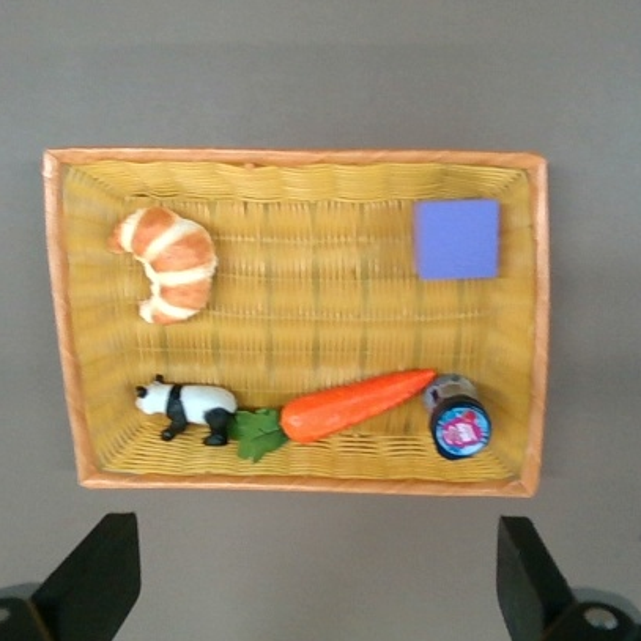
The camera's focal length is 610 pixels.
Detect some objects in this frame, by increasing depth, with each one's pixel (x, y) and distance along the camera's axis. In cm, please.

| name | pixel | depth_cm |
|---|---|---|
| blue square block | [452, 238] | 47.8 |
| small jar | [460, 426] | 48.1 |
| croissant | [177, 254] | 49.8 |
| orange carrot | [314, 416] | 53.3 |
| panda figurine | [214, 407] | 53.9 |
| yellow wicker basket | [317, 285] | 55.0 |

